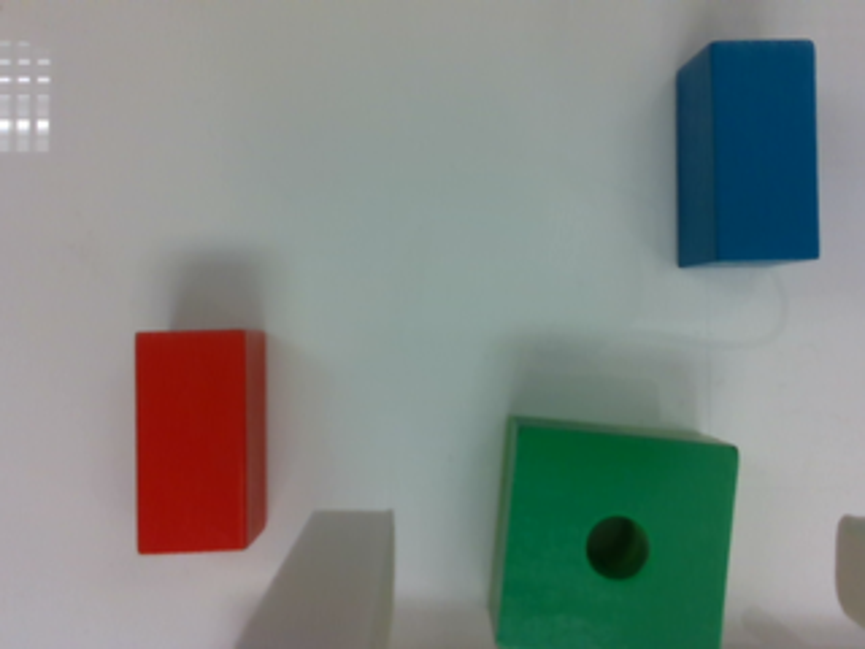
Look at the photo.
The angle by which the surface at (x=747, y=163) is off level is 1°.
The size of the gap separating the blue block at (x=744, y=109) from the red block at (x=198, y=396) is 125 millimeters.
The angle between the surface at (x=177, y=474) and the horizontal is 1°.
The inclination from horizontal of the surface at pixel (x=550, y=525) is 1°.
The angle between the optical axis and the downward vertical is 1°.
